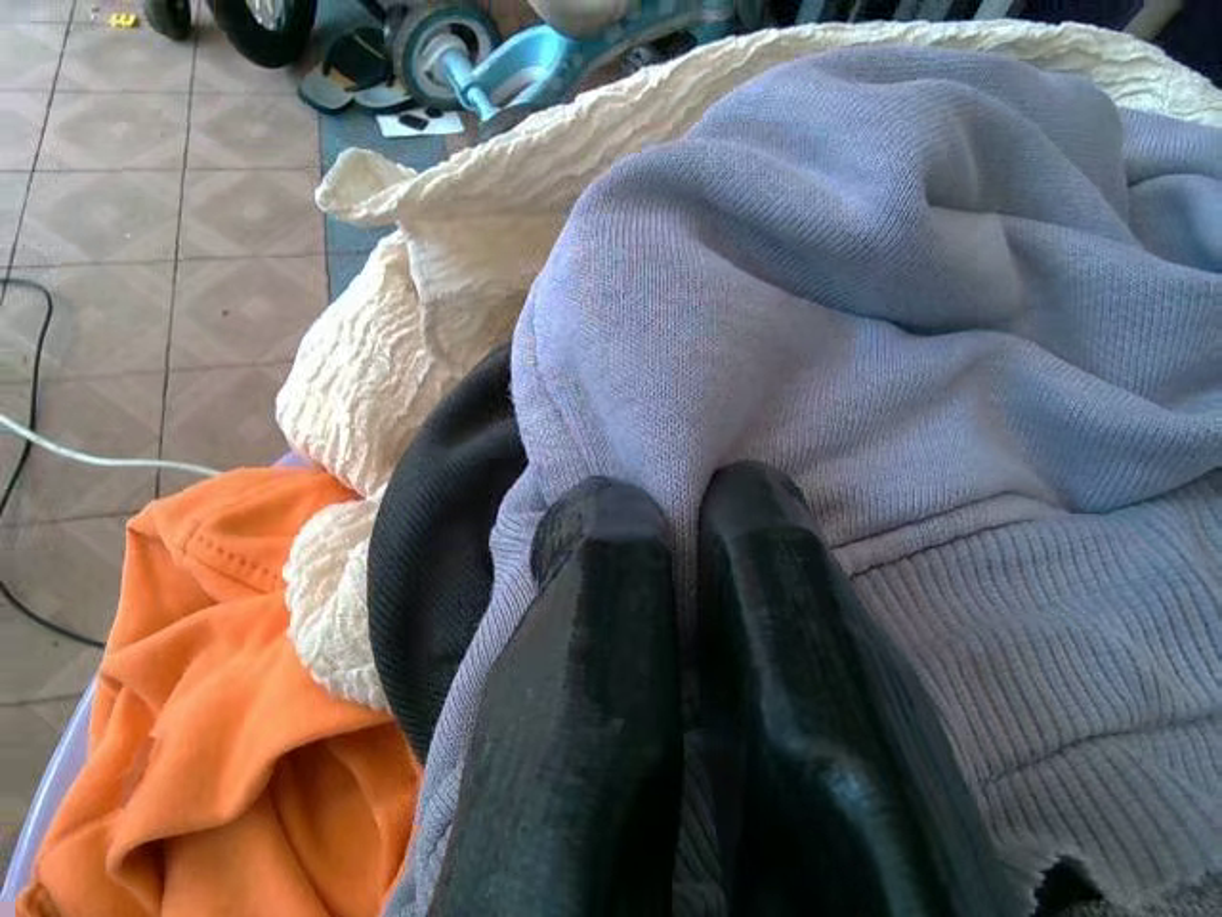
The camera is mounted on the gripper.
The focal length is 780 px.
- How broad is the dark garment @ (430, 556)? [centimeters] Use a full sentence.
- The dark garment @ (430, 556) has a width of 1.8 centimeters.
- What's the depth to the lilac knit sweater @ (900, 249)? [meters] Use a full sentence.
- From where the picture was taken, the lilac knit sweater @ (900, 249) is about 0.111 meters away.
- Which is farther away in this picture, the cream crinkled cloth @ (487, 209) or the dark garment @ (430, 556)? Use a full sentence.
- Seen from the camera, of the cream crinkled cloth @ (487, 209) and the dark garment @ (430, 556) the further one is the cream crinkled cloth.
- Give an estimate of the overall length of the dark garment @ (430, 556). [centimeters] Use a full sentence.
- The maximum extent of the dark garment @ (430, 556) is roughly 5.3 centimeters.
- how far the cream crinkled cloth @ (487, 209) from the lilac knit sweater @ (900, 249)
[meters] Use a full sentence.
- A straight line from the cream crinkled cloth @ (487, 209) to the lilac knit sweater @ (900, 249) would be 0.071 meters long.
